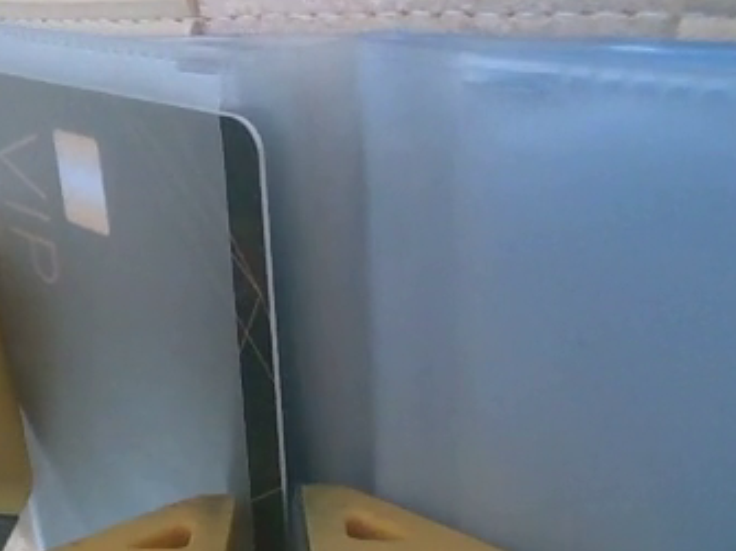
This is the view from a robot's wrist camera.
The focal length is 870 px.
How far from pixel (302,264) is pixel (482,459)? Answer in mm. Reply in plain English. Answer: I get 24 millimetres.
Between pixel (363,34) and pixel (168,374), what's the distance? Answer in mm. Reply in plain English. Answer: approx 47 millimetres
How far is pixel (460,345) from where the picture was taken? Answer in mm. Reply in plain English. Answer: 78 millimetres.
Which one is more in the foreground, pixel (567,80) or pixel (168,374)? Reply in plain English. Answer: Pixel (567,80), I think.
